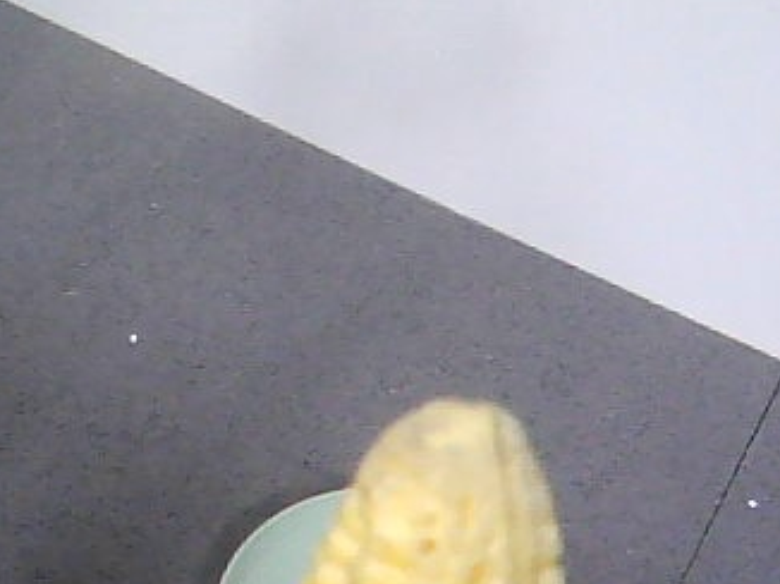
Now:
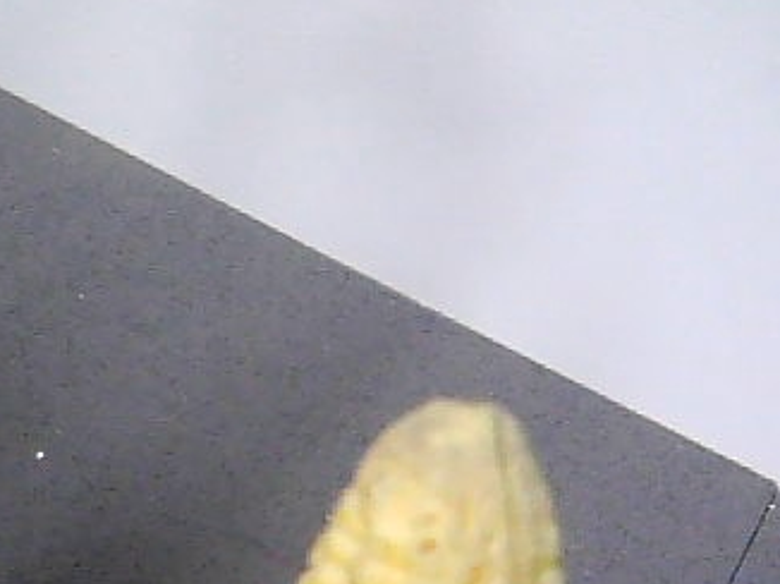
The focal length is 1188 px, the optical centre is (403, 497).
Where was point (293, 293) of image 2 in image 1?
[342, 203]
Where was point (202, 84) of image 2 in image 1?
[254, 14]
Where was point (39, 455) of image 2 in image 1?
[131, 340]
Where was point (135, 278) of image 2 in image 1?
[199, 191]
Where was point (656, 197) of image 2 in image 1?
[678, 100]
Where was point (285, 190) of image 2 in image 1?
[332, 111]
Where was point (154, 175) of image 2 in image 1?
[207, 102]
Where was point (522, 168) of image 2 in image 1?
[555, 79]
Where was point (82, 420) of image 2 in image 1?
[166, 310]
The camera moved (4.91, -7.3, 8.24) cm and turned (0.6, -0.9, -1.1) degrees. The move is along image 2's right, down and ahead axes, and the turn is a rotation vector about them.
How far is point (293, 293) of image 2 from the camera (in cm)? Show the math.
Same point in image 1: (342, 203)
Lens distortion: small
Corrected for the turn = (342, 203) rotated by (-0.6, 0.9, 1.1) degrees = (366, 215)
Parallax in y = 215 - 293 = -78 px
Pixels from centre = 215 - 497 = -282 px
Depth = (focal length · move down - pixels from centre · move ahead) / parallax = (1188 · (-7.3) - (-282) · 8.24) / (-78) = (-8672.4 - (-2323.68)) / (-78) = -6348.72 / (-78) = 81.4 cm
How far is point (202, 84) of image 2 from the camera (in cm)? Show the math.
Same point in image 1: (254, 14)
Lens distortion: small
Corrected for the turn = (254, 14) rotated by (-0.6, 0.9, 1.1) degrees = (283, 27)
Parallax in x = 283 - 202 = 81 px
Pixels from centre = 283 - 403 = -120 px
Depth = (focal length · move right - pixels from centre · move ahead) / parallax = (1188 · 4.91 - (-120) · 8.24) / 81 = (5833.08 - (-988.8)) / 81 = 6821.88 / 81 = 84.2 cm
